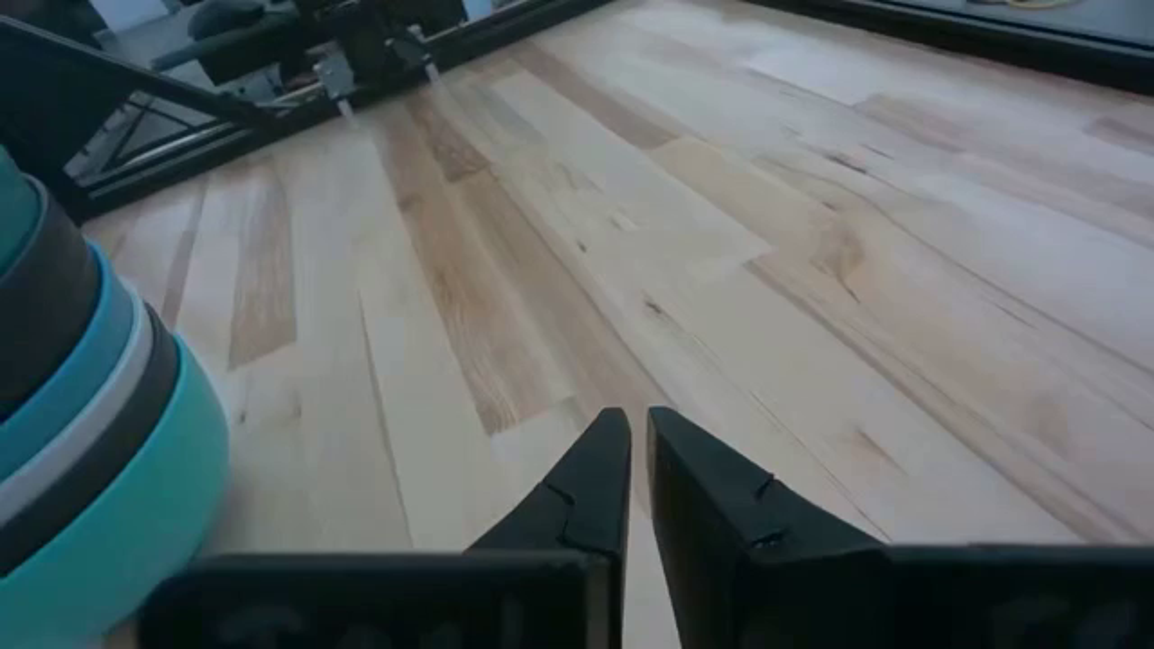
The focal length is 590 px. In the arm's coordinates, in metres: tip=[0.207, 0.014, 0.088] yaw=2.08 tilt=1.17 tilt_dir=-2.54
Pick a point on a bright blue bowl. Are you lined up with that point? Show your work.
Bright blue bowl: at (54, 404)
Where the gripper would land if it went straight down: (691, 636)
Offset right in the image ≈ -0.180 m
Offset up in the image ≈ 0.045 m
Image right, in the arm's axes = (cos(yaw), sin(yaw)) = (cos(2.08), sin(2.08)) = (-0.487, 0.873)
Image up, in the arm's axes = (-sin(yaw), cos(yaw)) = (-0.873, -0.487)
Move = offset right * image right + offset up * image up = -0.180 * (-0.487, 0.873) + 0.045 * (-0.873, -0.487) = (0.048, -0.179) m
New position = tip + move = (0.207, 0.014) + (0.048, -0.179) = (0.255, -0.165) m
Distance to move = sqrt(0.048^2 + (-0.179)^2) = 0.185 m
Lined up (within 0.02 m)? 0.185 >= 0.02, so no
